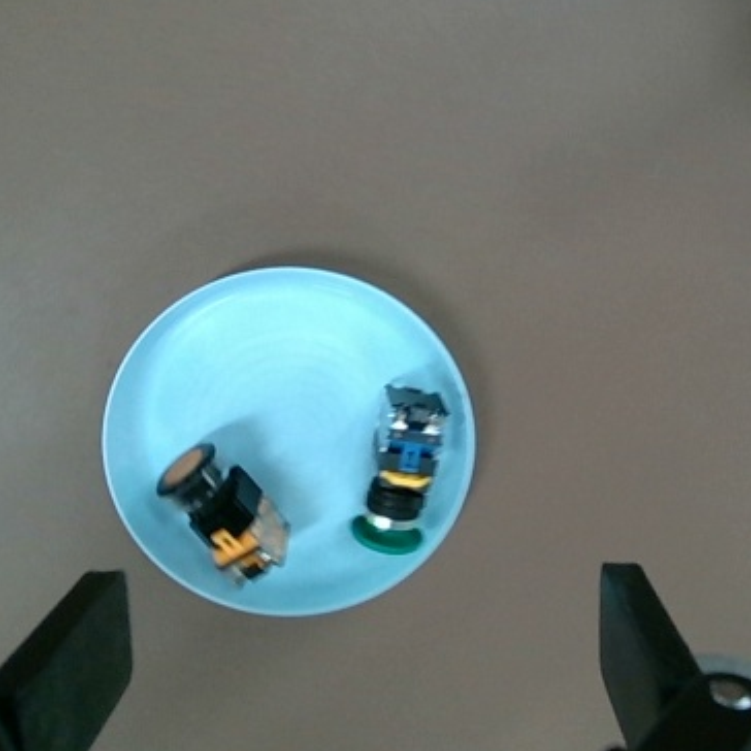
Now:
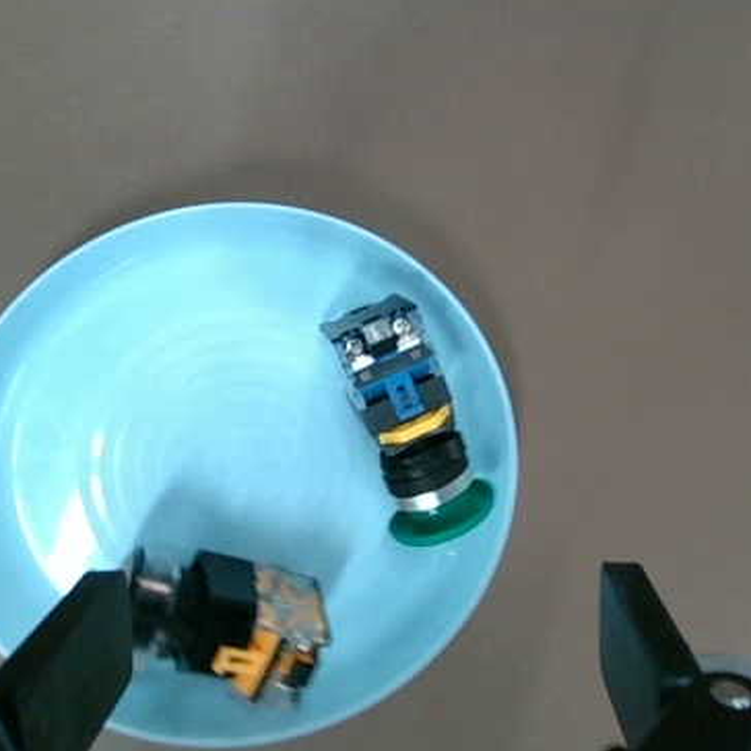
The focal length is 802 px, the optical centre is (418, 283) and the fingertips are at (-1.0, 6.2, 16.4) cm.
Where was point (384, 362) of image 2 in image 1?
[412, 433]
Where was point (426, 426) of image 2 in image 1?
[411, 482]
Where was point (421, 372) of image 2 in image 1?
[428, 451]
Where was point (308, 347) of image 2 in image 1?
[371, 390]
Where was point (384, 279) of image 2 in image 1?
[438, 381]
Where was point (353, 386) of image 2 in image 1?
[386, 435]
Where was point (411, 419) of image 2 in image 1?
[405, 473]
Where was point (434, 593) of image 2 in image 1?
[352, 575]
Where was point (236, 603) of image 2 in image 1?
[245, 510]
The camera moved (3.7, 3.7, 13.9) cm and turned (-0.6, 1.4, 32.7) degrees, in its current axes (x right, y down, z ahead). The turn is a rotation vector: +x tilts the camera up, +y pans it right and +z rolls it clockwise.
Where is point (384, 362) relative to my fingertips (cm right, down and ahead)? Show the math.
Match in image 1: (412, 433)
Lens distortion: small
With the camera's turn undone = (412, 433) rotated by (0.6, -1.4, -32.7) degrees = (473, 410)
Shift in x = 473 − 384 = 89 px
Pixels from centre = 473 − 418 = 55 px
Depth = (focal length × move right − pixels from centre × move ahead) ÷ shift = (802 × 3.7 − 55 × 13.9) ÷ 89 = (2967.4 − 764.5) ÷ 89 = 2202.9 ÷ 89 = 24.8 cm
Right of the camera = (x − centre x) × depth ÷ focal length = (384 − 418) × 24.8 ÷ 802 = -1.1 cm
Down from the camera = (y − centre y) × depth ÷ focal length = (362 − 283) × 24.8 ÷ 802 = 2.4 cm
From the fingertips = (right, down, depth) − fingertips = (-1.1, 2.4, 24.8) − (-1.0, 6.2, 16.4) = (-0.1, -3.8, 8.4) cm
Would the fingertips close on that exact spot? no
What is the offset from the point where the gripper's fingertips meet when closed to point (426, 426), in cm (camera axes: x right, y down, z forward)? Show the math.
Match in image 1: (411, 482)
Lens distortion: small
With the camera's turn undone = (411, 482) rotated by (0.6, -1.4, -32.7) degrees = (498, 451)
Shift in x = 498 − 426 = 72 px
Pixels from centre = 498 − 418 = 80 px
Depth = (focal length × move right − pixels from centre × move ahead) ÷ shift = (802 × 3.7 − 80 × 13.9) ÷ 72 = (2967.4 − 1112) ÷ 72 = 1855.4 ÷ 72 = 25.8 cm
Right of the camera = (x − centre x) × depth ÷ focal length = (426 − 418) × 25.8 ÷ 802 = 0.3 cm
Down from the camera = (y − centre y) × depth ÷ focal length = (426 − 283) × 25.8 ÷ 802 = 4.6 cm
From the fingertips = (right, down, depth) − fingertips = (0.3, 4.6, 25.8) − (-1.0, 6.2, 16.4) = (1.3, -1.6, 9.4) cm
Would the fingertips close on that exact spot? no
